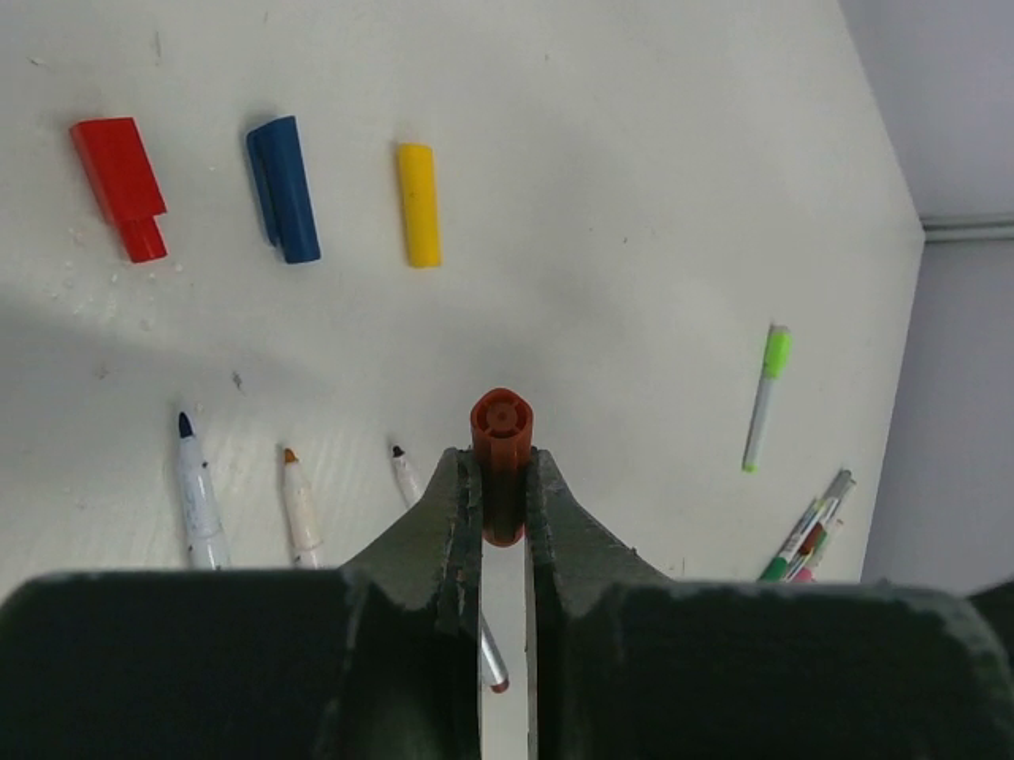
Question: distance from the white pen located at x=202, y=518 to the yellow cap located at x=417, y=173?
A: 13 centimeters B: 4 centimeters C: 7 centimeters D: 2 centimeters
Answer: A

Question: For my depth test, please say which of the yellow cap located at x=417, y=173 and the white pen located at x=202, y=518 is the farther object.
A: the yellow cap B: the white pen
Answer: A

